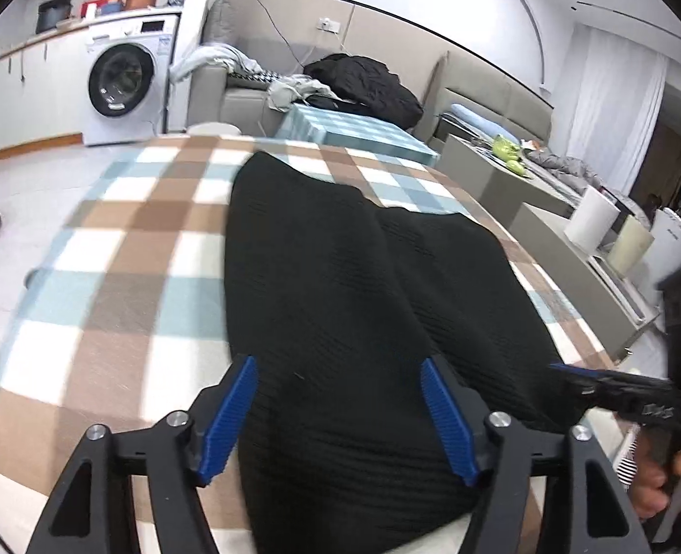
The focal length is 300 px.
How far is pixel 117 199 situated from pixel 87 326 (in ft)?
0.64

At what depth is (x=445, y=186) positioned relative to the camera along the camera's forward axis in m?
0.61

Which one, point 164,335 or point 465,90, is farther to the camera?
point 465,90

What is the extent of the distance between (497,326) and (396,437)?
0.17m

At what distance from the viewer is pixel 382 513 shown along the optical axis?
0.13m

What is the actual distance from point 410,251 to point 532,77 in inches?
163.65

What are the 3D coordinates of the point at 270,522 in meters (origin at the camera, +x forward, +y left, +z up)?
(0.111, 0.035, -0.123)

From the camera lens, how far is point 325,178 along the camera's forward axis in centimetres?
45.8

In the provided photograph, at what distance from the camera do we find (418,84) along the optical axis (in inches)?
96.74

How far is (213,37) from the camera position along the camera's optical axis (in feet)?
4.32

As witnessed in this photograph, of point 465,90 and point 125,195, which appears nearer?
point 125,195

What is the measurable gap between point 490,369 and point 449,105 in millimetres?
3109

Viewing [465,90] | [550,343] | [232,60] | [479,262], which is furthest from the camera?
[465,90]

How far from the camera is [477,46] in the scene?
2235 millimetres

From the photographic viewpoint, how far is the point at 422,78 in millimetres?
2419

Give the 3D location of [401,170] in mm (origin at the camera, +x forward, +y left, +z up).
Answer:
(606, -130, 226)

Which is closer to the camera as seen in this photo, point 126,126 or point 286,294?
point 286,294

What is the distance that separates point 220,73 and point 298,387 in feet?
5.60

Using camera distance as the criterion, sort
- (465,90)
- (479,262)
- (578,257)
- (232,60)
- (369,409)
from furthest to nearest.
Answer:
(465,90) > (232,60) > (578,257) > (479,262) > (369,409)

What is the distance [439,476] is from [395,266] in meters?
0.19

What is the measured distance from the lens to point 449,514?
128mm

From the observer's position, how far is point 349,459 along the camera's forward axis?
0.480 feet

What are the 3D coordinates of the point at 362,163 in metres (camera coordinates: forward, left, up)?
(0.569, -0.044, 0.224)
